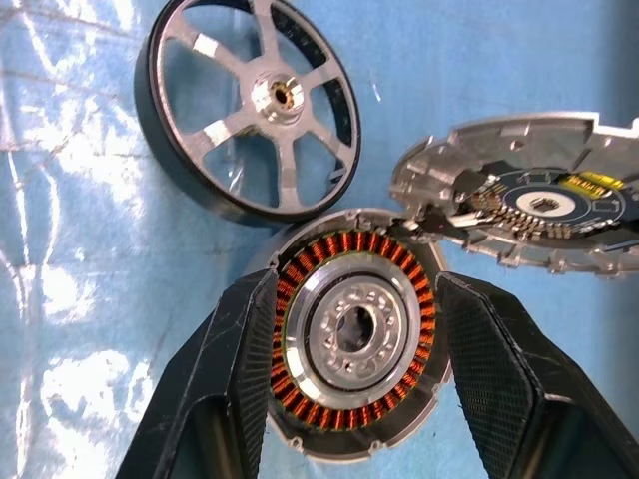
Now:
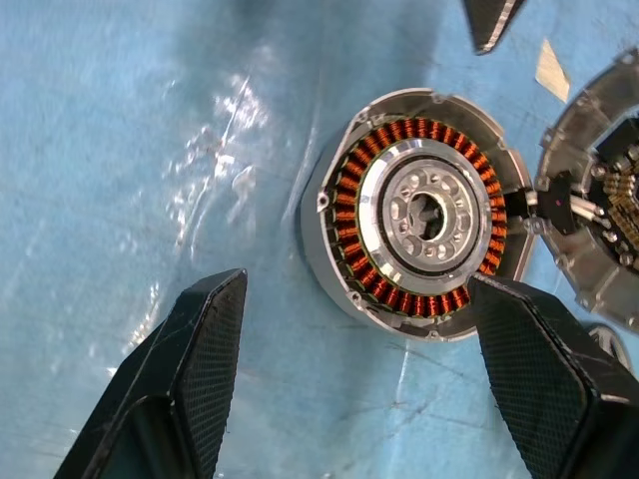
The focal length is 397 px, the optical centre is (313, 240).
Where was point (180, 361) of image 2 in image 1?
on the gripper
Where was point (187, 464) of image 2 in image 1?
on the gripper
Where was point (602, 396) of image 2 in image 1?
on the gripper
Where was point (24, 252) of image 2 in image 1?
out of view
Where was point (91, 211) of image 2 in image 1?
out of view
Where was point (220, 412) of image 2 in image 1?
on the gripper
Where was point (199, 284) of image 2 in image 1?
on the gripper
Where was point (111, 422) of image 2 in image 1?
on the gripper
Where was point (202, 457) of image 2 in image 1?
on the gripper
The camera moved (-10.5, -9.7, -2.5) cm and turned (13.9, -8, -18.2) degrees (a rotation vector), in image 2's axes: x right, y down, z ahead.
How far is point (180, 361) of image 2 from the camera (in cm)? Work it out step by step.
Same point in image 1: it moves with the camera, so can't triangulate
Estimated depth ≈ 6.5 cm
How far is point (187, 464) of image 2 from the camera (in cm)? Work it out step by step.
Same point in image 1: it moves with the camera, so can't triangulate
Estimated depth ≈ 6.5 cm
